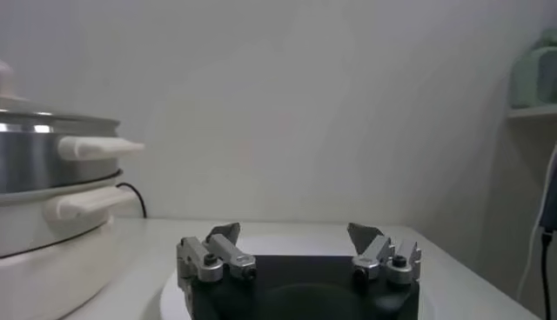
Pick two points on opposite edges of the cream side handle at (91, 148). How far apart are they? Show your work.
True size ~ 9.1 cm
Edges: (57, 148), (144, 148)
Size in pixels = 144 - 57 = 87 px
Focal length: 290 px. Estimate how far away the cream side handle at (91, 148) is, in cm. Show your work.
Depth = focal length * true size / size in pixels = 290 * 9.1 / 87 = 30.3 cm
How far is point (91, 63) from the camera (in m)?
0.654
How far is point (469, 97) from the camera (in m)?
0.679
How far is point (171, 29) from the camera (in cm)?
63.8
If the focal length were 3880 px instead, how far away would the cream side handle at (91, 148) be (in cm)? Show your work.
Depth = focal length * true size / size in pixels = 3880 * 9.1 / 87 = 405.8 cm
